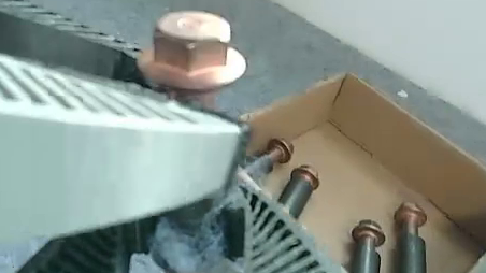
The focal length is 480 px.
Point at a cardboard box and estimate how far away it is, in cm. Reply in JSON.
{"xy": [376, 157], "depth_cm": 38.6}
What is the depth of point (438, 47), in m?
0.468
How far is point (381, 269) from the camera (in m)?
0.308
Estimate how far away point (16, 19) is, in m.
0.097
